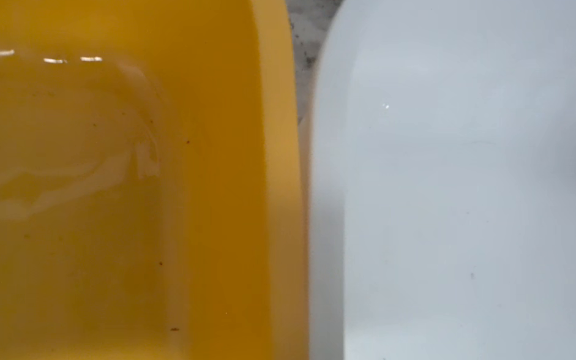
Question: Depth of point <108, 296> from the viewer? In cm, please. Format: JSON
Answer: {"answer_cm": 13.1}

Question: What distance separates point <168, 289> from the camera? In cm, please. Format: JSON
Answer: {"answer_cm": 13.8}

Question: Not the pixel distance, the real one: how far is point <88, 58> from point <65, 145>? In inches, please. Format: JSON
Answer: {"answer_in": 1.2}

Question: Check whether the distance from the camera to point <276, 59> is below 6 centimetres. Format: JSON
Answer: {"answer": false}

